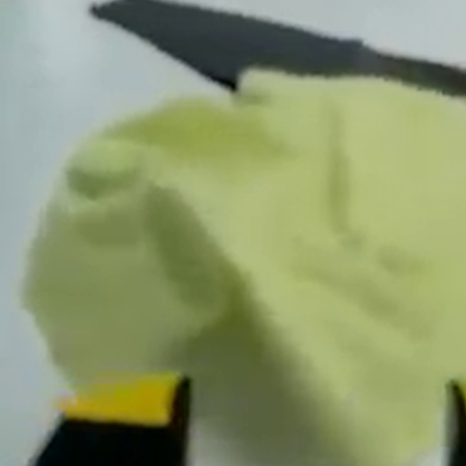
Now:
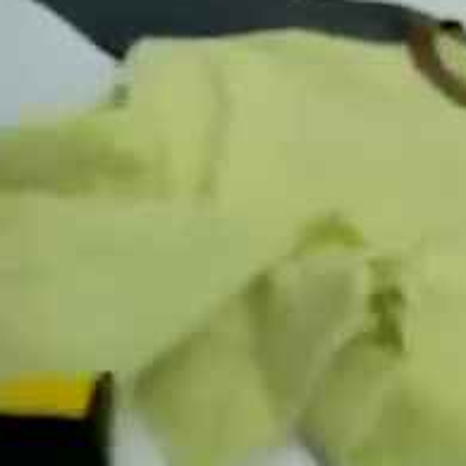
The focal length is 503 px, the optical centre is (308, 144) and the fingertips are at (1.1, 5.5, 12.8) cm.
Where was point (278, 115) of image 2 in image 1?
[382, 137]
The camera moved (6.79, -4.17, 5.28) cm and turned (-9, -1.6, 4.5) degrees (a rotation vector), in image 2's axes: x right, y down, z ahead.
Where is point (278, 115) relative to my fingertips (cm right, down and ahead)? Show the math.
In image 1: (382, 137)
Lens distortion: small
With the camera's turn undone = (382, 137) rotated by (9, 1.6, -4.5) degrees = (394, 50)
Shift in x = 394 - 278 = 116 px
Pixels from centre = 394 - 308 = 86 px
Depth = (focal length * move right - pixels from centre * move ahead) / shift = (503 * 6.79 - 86 * 5.28) / 116 = (3415.37 - 454.08) / 116 = 2961.29 / 116 = 25.5 cm
Right of the camera = (x - centre x) * depth / focal length = (278 - 308) * 25.5 / 503 = -1.5 cm
Down from the camera = (y - centre y) * depth / focal length = (115 - 144) * 25.5 / 503 = -1.5 cm
From the fingertips = (right, down, depth) - fingertips = (-1.5, -1.5, 25.5) - (1.1, 5.5, 12.8) = (-2.6, -7.0, 12.7) cm
Between the fingers? no
